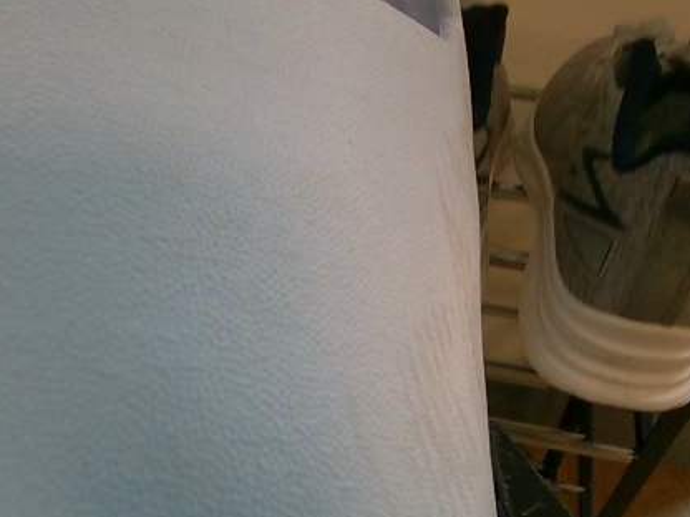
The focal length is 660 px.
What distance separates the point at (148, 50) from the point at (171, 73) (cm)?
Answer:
Roughly 0.3 cm.
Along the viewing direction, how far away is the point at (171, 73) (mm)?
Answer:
The point at (171, 73) sits about 64 mm away.
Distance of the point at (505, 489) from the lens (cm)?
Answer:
Around 7.4 cm.
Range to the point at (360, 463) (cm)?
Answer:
The depth is 6.1 cm.
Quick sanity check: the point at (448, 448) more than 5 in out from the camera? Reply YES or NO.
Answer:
NO
